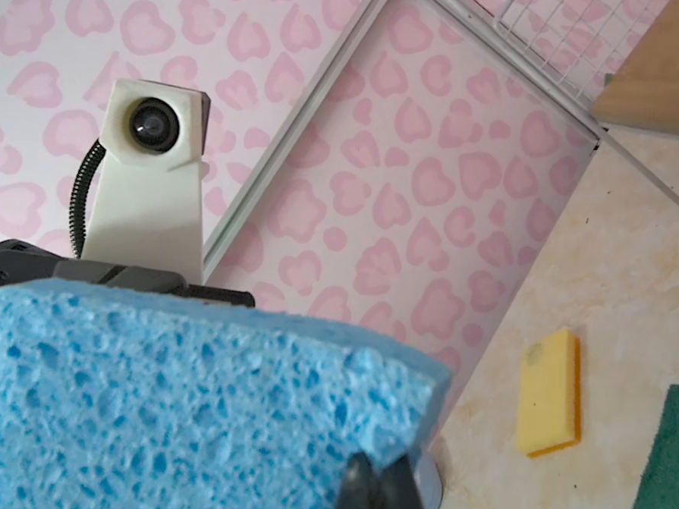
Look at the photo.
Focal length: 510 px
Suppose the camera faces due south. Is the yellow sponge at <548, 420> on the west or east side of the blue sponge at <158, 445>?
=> West.
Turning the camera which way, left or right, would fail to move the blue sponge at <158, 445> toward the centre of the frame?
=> Right.
